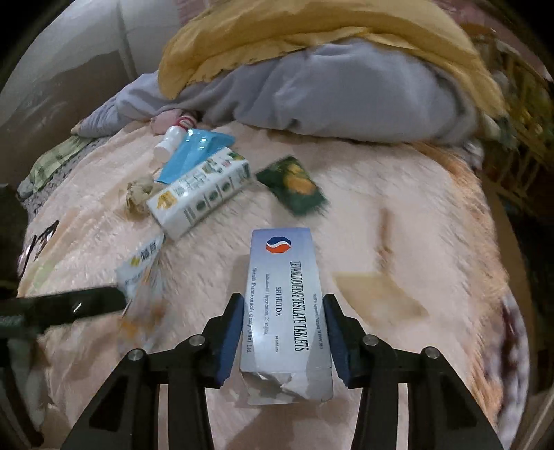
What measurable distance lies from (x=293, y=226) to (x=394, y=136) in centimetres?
17.6

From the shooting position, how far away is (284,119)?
22.9 centimetres

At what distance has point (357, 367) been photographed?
6.4 centimetres

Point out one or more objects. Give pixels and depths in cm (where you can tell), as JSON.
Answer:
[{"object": "silver tablet box", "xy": [280, 277], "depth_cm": 12.8}, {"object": "packet", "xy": [142, 263]}]

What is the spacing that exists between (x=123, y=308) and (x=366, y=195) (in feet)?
0.745

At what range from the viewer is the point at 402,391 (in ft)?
0.286

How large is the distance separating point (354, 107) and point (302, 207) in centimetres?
13.1

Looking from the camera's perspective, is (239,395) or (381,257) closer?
(239,395)

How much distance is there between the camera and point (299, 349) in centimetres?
9.6

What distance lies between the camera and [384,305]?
0.132m

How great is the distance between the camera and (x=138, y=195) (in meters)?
0.235

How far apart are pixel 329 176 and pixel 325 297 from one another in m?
0.155

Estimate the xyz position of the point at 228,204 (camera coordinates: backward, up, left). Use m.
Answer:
(-0.235, 0.046, 0.056)

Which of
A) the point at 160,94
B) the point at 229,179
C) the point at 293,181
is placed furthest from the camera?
the point at 160,94

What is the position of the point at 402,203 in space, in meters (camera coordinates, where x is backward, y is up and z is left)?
(-0.175, 0.040, -0.118)

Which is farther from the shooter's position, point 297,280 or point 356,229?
point 356,229

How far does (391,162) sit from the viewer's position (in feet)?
0.681

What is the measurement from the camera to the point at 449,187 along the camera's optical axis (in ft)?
0.544
